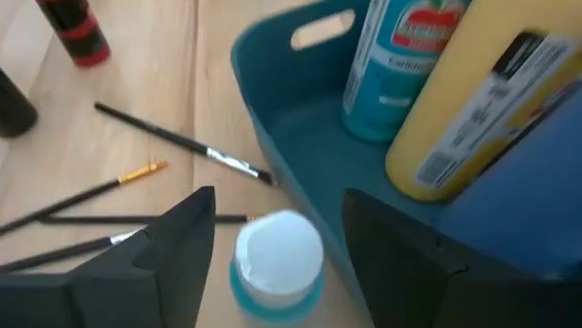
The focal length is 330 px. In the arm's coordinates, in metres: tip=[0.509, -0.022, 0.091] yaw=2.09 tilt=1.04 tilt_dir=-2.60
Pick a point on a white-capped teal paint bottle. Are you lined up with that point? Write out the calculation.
White-capped teal paint bottle: pixel (276, 264)
Spot straight below the gripper: (284, 224)
Error right in the image ≈ -0.003 m
Error up in the image ≈ -0.014 m
Image right, in the arm's axes = (cos(yaw), sin(yaw)) = (cos(2.09), sin(2.09)) = (-0.496, 0.868)
Image up, in the arm's axes = (-sin(yaw), cos(yaw)) = (-0.868, -0.496)
Move = error right · image right + error up · image up = -0.003 · (-0.496, 0.868) + (-0.014) · (-0.868, -0.496) = (0.014, 0.004) m
New position = tip + move = (0.509, -0.022) + (0.014, 0.004) = (0.523, -0.018) m
Distance to move = √(0.014² + 0.004²) = 0.015 m
Lined up (within 0.02 m)? 0.015 < 0.02, so yes
